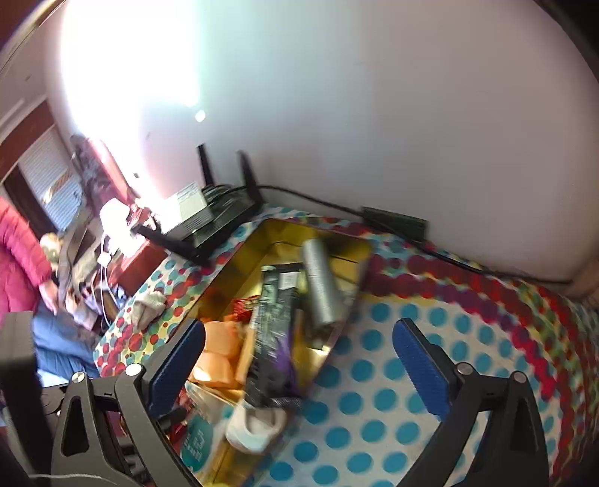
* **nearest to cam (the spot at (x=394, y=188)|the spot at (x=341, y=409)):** the spot at (x=341, y=409)
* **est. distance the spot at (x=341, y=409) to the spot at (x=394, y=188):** 26.1cm
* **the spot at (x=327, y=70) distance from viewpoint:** 19.4cm
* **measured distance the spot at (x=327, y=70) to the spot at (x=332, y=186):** 16.9cm
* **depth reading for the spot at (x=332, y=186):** 32.8cm
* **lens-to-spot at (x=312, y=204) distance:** 37.2cm
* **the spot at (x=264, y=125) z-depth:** 30.1cm
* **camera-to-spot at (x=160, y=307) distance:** 29.7cm
